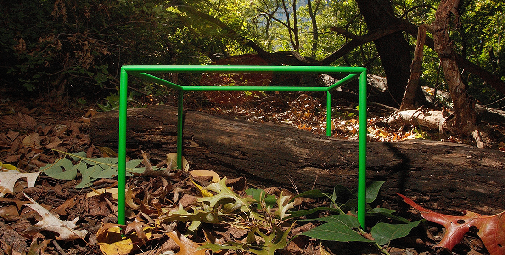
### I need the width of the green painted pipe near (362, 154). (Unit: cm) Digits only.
1.1

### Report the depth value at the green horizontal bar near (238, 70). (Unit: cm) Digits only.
60.8

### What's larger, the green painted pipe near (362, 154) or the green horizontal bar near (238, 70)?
green horizontal bar

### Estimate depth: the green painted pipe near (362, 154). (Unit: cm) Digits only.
65.0

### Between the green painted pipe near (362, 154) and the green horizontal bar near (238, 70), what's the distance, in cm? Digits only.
27.9

